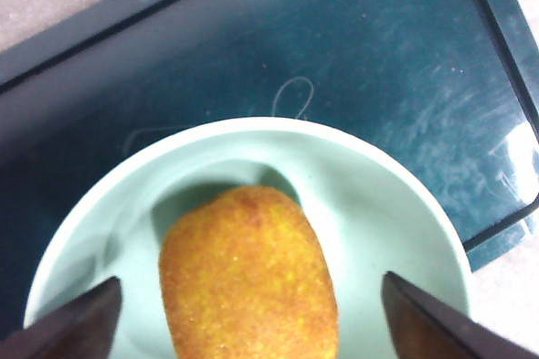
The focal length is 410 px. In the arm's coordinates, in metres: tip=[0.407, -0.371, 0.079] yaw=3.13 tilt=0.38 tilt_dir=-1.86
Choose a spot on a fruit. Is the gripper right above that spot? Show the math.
Fruit: pixel (248, 293)
Spot straight below the gripper: (256, 285)
Gap right in the picture: about -0.002 m
Gap up in the picture: about -0.001 m
Picture right, in the arm's axes = (cos(yaw), sin(yaw)) = (cos(3.13), sin(3.13)) = (-1.000, 0.012)
Picture up, in the arm's axes = (-sin(yaw), cos(yaw)) = (-0.012, -1.000)
Move = gap right * picture right + gap up * picture up = -0.002 * (-1.000, 0.012) + (-0.001) * (-0.012, -1.000) = (0.002, 0.001) m
New position = tip + move = (0.407, -0.371) + (0.002, 0.001) = (0.409, -0.370) m
Length of the move = sqrt(0.002^2 + 0.001^2) = 0.002 m
Lined up (within 0.02 m)? 0.002 < 0.02, so yes
